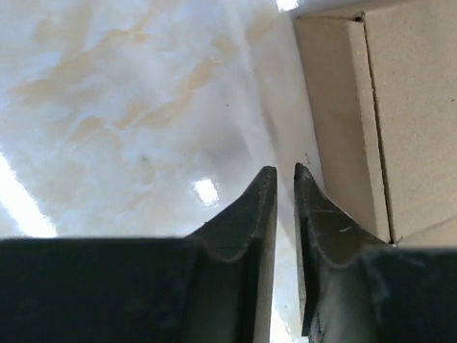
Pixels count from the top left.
1. Determine the axial distance between the fingertips and the box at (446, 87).
0.7 in forward.
2. Compared with the jaws, is the box on the left or the right?
My answer: right.
